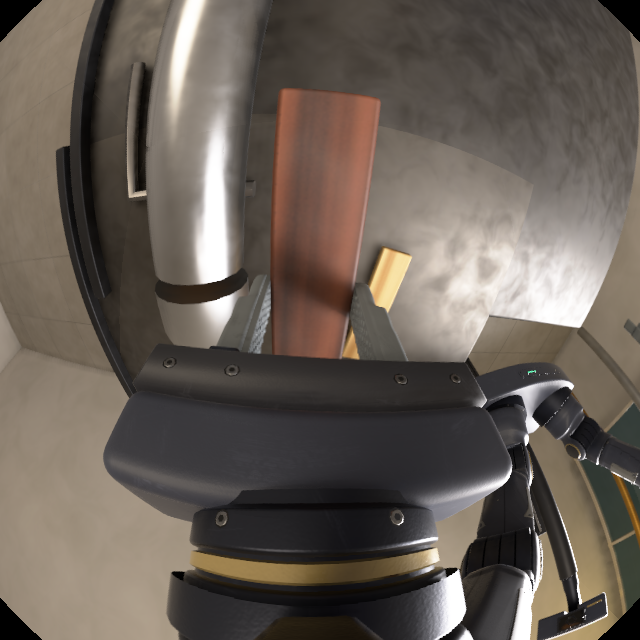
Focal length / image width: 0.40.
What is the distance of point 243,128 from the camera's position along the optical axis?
7.29 inches

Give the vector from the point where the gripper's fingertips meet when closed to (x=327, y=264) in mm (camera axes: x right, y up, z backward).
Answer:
(10, 13, 24)

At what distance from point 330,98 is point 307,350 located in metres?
0.152

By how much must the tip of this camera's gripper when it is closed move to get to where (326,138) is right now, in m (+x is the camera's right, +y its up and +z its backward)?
(0.009, 0.068, 0.062)

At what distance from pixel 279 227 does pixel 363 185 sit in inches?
1.90

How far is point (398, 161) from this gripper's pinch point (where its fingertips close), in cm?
26.7

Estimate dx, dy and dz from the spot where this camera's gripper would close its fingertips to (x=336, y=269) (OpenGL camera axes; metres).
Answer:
(0.015, 0.010, 0.022)

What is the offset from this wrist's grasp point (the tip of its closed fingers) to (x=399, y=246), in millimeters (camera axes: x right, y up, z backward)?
(128, 95, -207)

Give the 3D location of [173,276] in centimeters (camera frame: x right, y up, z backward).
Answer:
(-14.8, 4.4, -22.6)

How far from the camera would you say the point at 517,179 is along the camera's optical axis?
293 mm

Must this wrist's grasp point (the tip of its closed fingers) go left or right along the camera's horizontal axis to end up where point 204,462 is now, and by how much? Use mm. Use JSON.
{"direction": "left", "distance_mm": 19}

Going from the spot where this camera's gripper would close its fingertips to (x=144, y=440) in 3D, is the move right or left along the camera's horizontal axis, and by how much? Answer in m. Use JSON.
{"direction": "left", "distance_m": 0.036}

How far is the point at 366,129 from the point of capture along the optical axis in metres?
0.098

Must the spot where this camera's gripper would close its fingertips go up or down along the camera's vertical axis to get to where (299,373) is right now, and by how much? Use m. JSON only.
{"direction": "down", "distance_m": 0.033}

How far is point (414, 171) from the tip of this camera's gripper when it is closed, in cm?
27.6

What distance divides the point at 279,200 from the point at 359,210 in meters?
0.041

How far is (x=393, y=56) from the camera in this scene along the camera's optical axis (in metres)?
0.201

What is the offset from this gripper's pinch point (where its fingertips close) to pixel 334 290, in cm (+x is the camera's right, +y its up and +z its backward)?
(1.4, -0.1, 1.5)

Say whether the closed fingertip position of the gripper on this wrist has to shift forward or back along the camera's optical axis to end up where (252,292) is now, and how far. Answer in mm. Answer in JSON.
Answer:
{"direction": "back", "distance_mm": 28}

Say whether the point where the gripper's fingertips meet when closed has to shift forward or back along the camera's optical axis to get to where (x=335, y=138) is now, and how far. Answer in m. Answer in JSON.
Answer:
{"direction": "back", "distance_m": 0.062}
